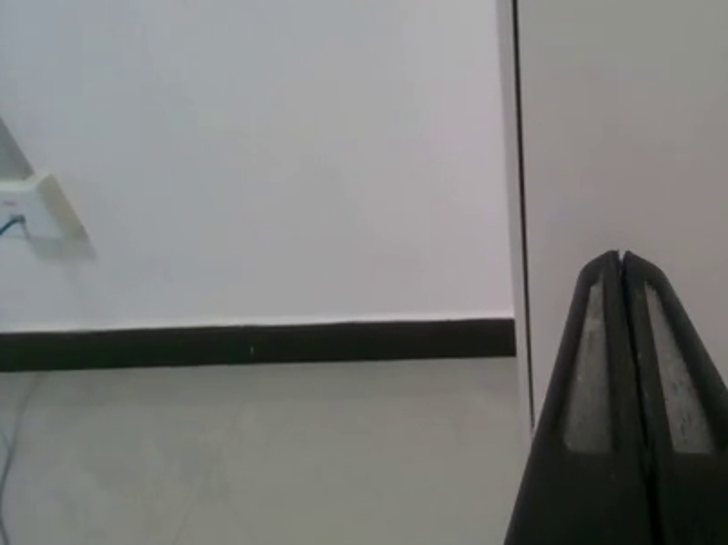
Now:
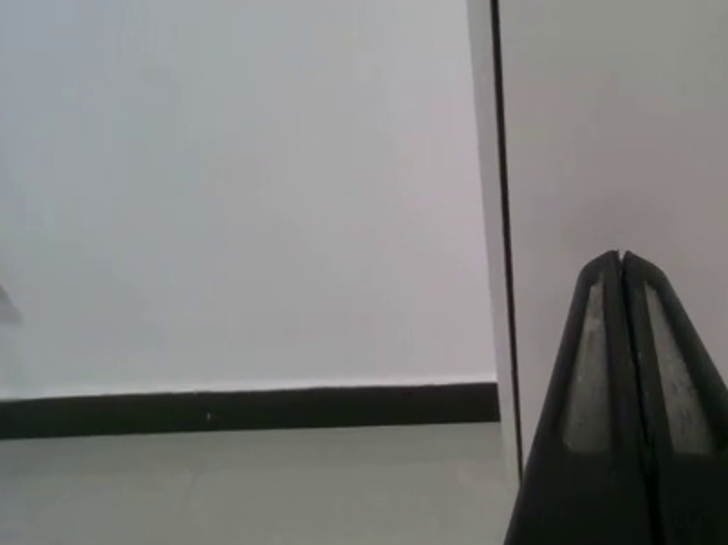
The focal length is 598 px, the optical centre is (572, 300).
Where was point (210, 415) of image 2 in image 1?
[254, 348]
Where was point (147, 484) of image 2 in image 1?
[200, 406]
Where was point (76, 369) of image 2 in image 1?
[140, 304]
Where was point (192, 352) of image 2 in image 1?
[241, 289]
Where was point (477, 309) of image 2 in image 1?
[491, 248]
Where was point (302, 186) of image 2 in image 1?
[345, 135]
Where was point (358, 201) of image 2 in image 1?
[392, 148]
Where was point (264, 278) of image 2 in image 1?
[308, 219]
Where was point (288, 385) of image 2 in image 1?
[323, 320]
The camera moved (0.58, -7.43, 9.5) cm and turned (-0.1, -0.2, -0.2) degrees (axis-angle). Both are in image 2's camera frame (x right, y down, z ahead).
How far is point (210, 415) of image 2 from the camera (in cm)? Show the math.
Same point in image 1: (254, 348)
Lens distortion: small
With the camera's turn undone = (254, 348) rotated by (0.1, 0.2, 0.2) degrees = (257, 346)
Disparity in y = 346 - 415 = -69 px
Pixels from centre = 346 - 300 = 46 px
Depth = (focal length * move down - pixels from centre * move ahead) / disparity = (598 * (-7.43) - 46 * 9.5) / (-69) = (-4443.14 - 437) / (-69) = -4880.14 / (-69) = 70.7 cm
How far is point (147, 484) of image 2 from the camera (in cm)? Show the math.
Same point in image 1: (200, 406)
Lens distortion: small
With the camera's turn undone = (200, 406) rotated by (0.1, 0.2, 0.2) degrees = (203, 403)
Disparity in y = 403 - 484 = -81 px
Pixels from centre = 403 - 300 = 103 px
Depth = (focal length * move down - pixels from centre * move ahead) / disparity = (598 * (-7.43) - 103 * 9.5) / (-81) = (-4443.14 - 978.5) / (-81) = -5421.64 / (-81) = 66.9 cm
